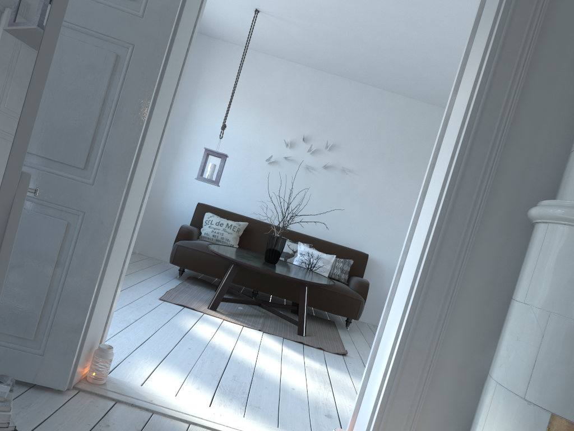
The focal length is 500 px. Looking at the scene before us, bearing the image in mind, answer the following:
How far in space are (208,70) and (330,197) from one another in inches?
85.0

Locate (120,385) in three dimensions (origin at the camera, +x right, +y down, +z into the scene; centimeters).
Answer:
(-78, 75, 232)

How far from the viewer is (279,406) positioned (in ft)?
8.82

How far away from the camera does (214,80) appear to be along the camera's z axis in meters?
6.11

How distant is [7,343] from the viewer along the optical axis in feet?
6.73

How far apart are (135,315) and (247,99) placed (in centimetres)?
342

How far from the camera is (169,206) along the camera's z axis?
615 centimetres

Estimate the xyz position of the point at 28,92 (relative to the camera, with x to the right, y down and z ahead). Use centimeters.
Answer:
(-76, -39, 146)

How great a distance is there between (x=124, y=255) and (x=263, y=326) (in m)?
2.21

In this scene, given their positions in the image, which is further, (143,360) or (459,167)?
(143,360)

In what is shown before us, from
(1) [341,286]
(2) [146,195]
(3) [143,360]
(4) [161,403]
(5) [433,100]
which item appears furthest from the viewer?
(5) [433,100]

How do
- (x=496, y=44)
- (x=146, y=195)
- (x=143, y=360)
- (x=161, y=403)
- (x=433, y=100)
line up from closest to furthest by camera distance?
(x=496, y=44), (x=161, y=403), (x=146, y=195), (x=143, y=360), (x=433, y=100)

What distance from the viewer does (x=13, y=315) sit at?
2.04 meters

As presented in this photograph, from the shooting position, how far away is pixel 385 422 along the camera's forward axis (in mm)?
2124

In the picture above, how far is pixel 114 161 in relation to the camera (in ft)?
6.76

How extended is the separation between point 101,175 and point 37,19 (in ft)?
2.35

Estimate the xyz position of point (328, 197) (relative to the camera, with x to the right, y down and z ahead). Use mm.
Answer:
(508, -337, 6134)

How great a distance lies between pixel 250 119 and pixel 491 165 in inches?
172

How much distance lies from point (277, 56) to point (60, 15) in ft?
16.0

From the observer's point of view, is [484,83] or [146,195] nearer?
[484,83]

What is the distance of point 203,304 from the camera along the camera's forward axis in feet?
14.7

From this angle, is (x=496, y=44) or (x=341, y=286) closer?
(x=496, y=44)

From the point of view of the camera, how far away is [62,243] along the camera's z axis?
2060 mm
